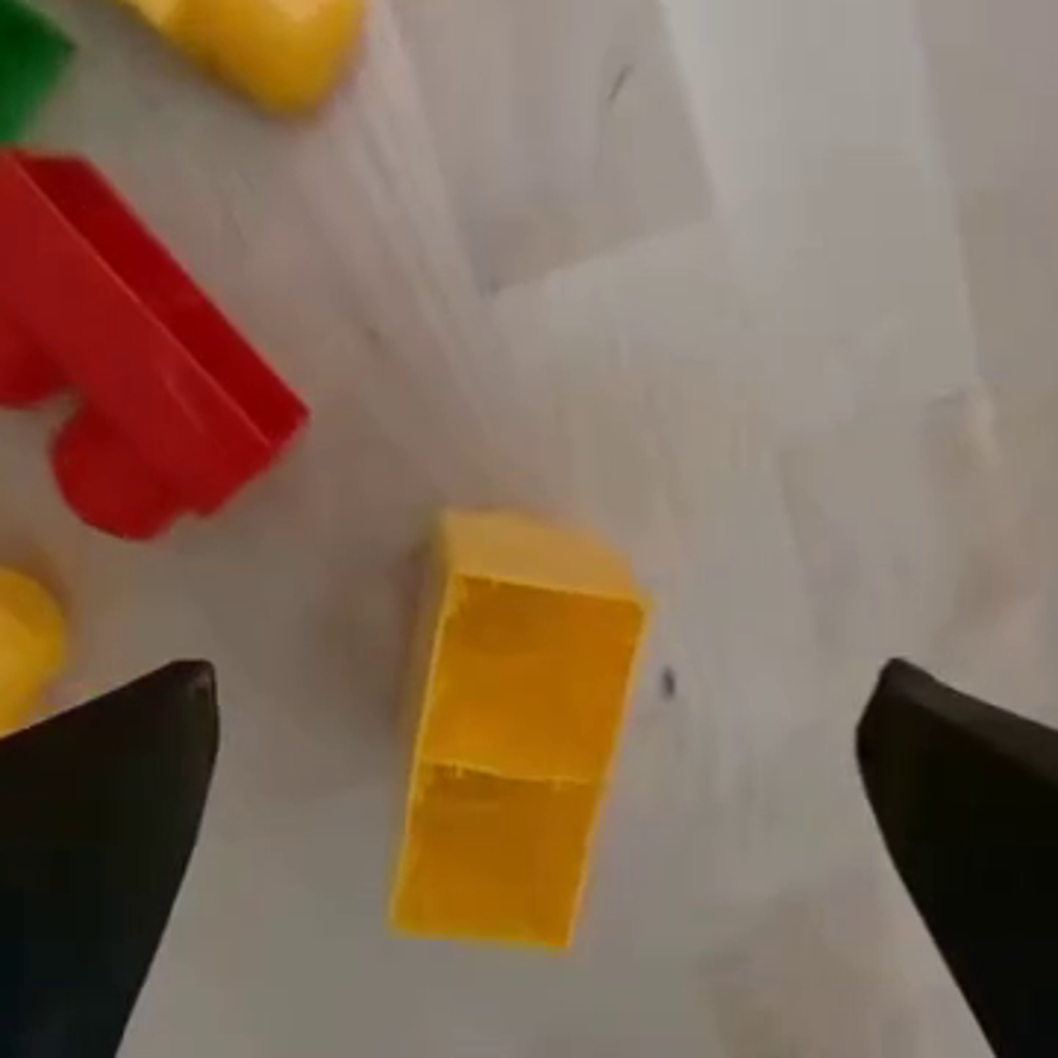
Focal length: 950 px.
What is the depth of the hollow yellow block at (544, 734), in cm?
15.4
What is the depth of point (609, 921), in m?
0.22
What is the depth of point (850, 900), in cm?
22.6
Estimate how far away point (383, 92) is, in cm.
17.4
